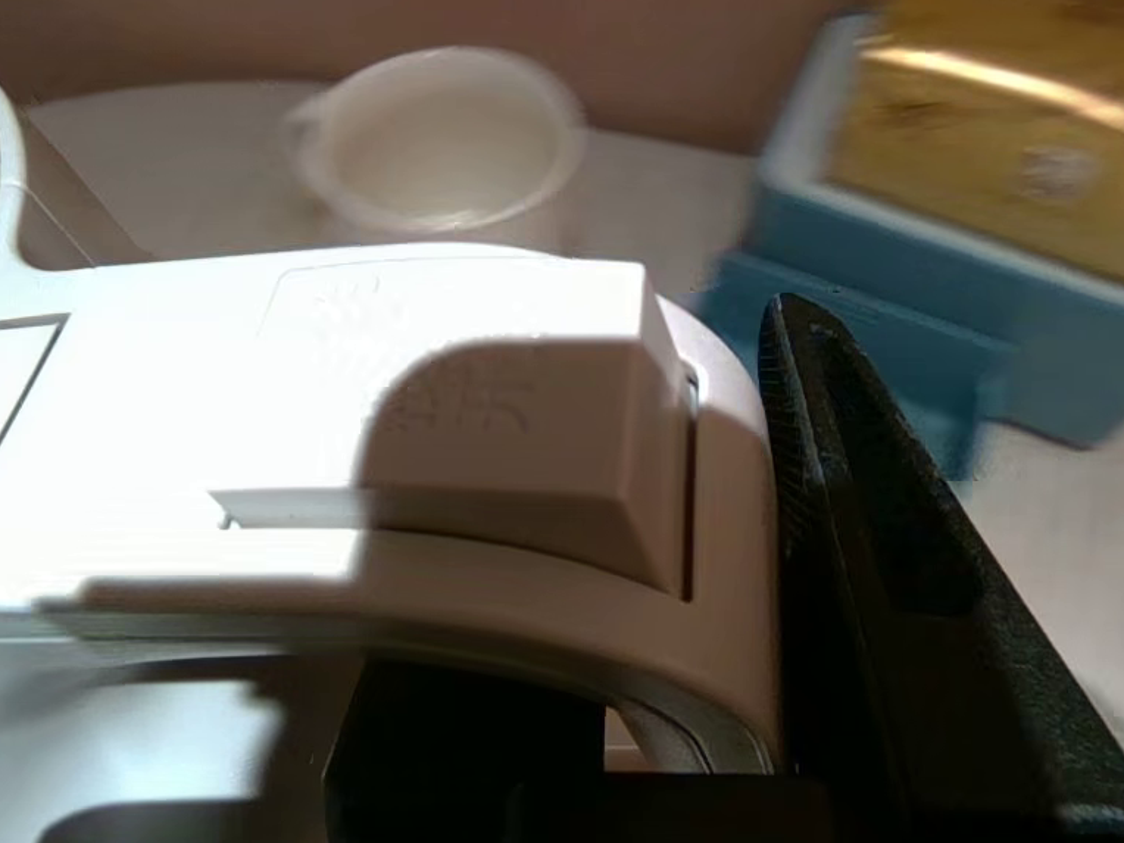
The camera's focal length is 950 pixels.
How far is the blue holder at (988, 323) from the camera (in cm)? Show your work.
Real size ~ 17.1 cm
Edge pixels: (762, 154), (1120, 422)
Size in the image = sqrt((1120 - 762)**2 + (422 - 154)**2) = 447 px
Distance = focal length * real size / size in the image = 950 * 17.1 / 447 = 36.3 cm
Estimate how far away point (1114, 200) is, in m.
0.29
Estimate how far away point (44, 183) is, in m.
0.09
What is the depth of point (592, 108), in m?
0.47
